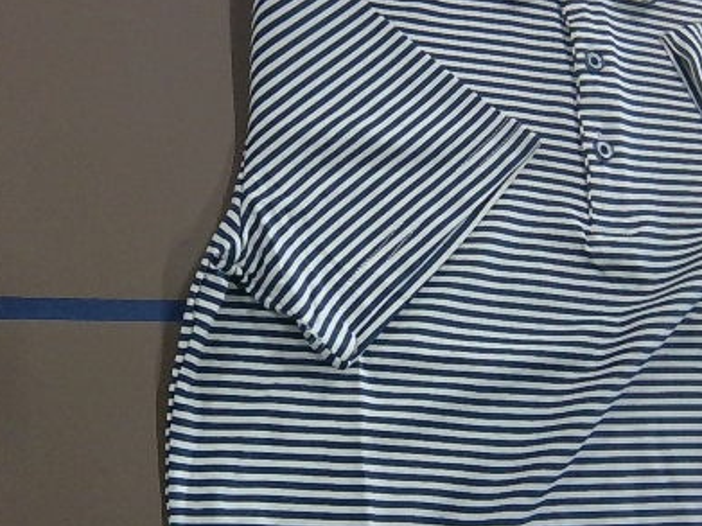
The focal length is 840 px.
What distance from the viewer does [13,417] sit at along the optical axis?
0.34 meters

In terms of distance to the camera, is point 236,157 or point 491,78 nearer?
point 236,157

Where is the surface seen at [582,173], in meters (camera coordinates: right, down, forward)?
(0.120, -0.046, 0.451)

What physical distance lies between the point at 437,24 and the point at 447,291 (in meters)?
0.15

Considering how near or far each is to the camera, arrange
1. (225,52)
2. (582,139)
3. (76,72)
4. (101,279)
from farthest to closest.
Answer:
(582,139), (225,52), (76,72), (101,279)

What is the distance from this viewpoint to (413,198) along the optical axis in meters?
0.42

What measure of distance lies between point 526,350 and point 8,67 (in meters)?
0.28

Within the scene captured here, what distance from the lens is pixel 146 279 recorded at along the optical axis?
14.62 inches

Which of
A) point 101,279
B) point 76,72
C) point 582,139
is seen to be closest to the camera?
point 101,279

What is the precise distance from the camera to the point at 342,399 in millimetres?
377

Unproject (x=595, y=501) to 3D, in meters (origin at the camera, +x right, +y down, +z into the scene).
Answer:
(0.113, 0.111, 0.395)

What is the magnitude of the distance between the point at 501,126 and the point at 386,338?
13.3 centimetres

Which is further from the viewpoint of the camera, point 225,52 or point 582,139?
point 582,139

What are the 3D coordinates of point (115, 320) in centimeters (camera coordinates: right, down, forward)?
(-10.4, 2.5, 36.1)

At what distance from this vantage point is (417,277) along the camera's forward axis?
404 millimetres

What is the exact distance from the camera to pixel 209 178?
39.5 cm

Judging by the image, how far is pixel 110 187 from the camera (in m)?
0.38

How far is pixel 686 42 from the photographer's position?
500mm

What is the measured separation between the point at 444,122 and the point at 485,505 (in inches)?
7.52

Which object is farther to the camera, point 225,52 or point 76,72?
point 225,52

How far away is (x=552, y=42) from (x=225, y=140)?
19.3 centimetres

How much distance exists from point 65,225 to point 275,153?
10.4cm

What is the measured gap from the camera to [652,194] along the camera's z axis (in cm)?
45.8
